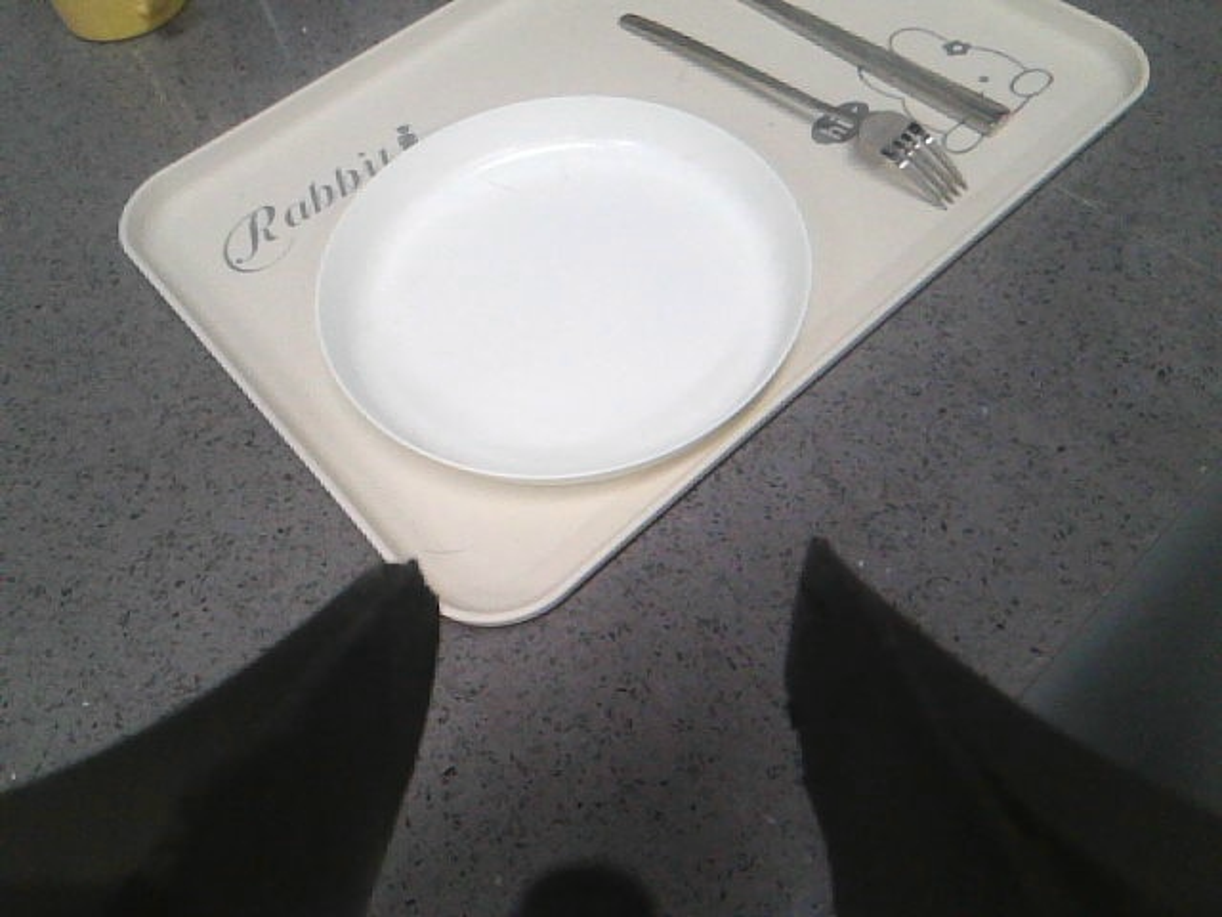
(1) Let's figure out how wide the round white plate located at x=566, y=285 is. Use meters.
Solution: 0.182m
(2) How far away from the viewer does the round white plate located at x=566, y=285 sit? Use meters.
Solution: 0.365m
